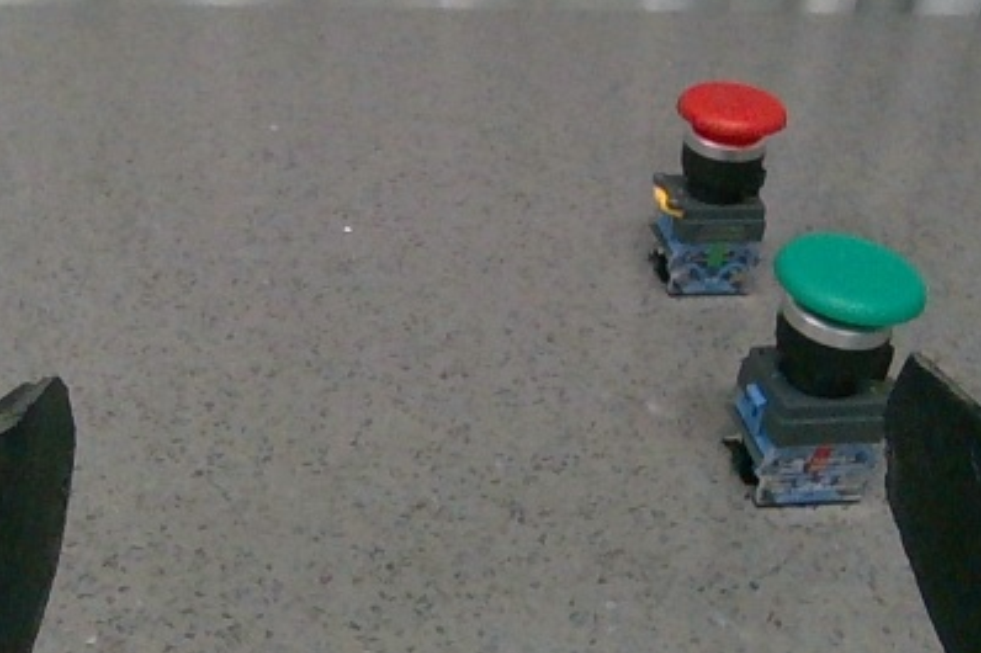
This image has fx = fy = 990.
<question>Which has the lower depth value, the green-capped button @ <851, 279> or the smaller red-capped button @ <735, 117>? Answer in a sentence.</question>
<answer>That's the green-capped button.</answer>
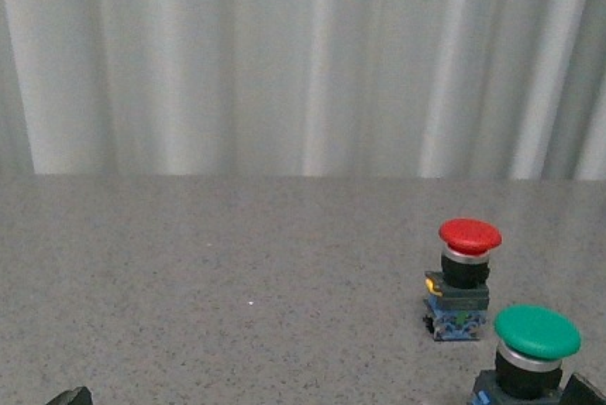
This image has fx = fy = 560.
<question>Which has the lower depth value, the green button @ <536, 330> or the smaller red-capped button @ <470, 237>? Answer in a sentence.</question>
<answer>That's the green button.</answer>
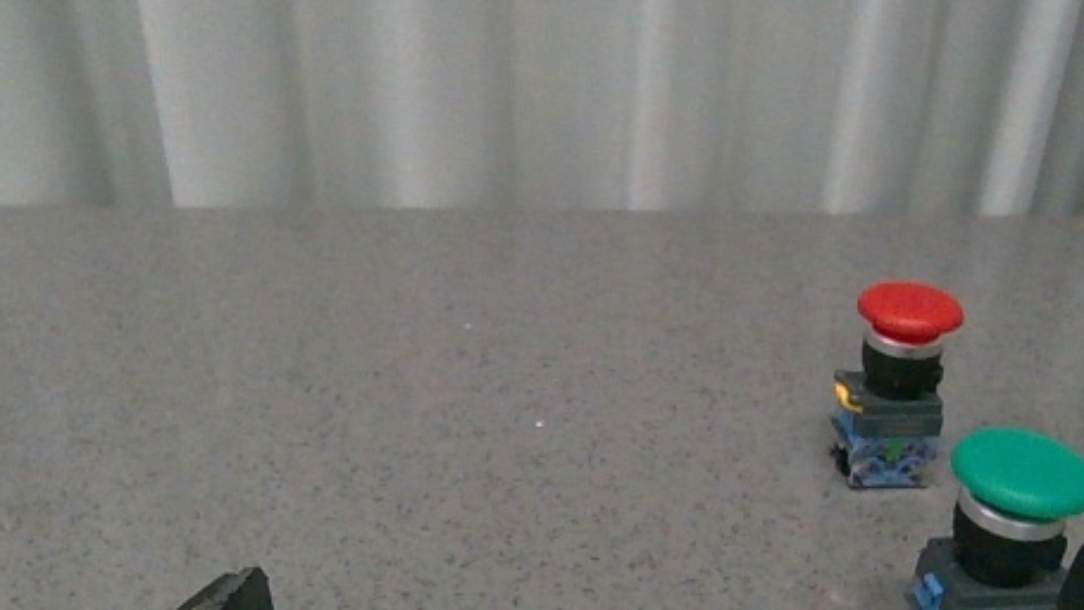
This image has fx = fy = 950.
<question>Which has the lower depth value, the smaller red-capped button @ <908, 310> or the green-capped button @ <1025, 472>? Answer in a sentence.</question>
<answer>That's the green-capped button.</answer>
